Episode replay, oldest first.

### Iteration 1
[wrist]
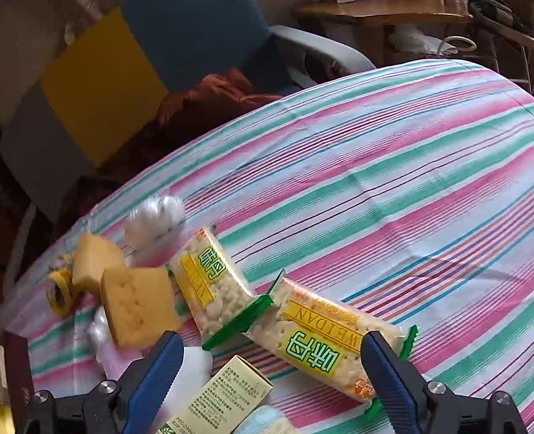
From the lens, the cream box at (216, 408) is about 11.6 cm away.

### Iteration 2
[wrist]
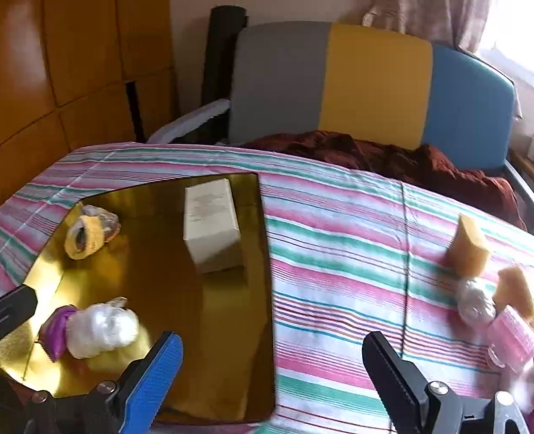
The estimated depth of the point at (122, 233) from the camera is 32.7 cm.
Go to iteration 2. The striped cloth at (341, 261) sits 27.6 cm from the camera.
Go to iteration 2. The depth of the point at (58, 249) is 26.2 cm.
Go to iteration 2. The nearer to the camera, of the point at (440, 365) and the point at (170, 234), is the point at (440, 365).
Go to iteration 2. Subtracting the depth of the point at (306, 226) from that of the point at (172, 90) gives 98.6 cm.
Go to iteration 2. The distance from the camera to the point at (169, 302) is 23.8 cm.
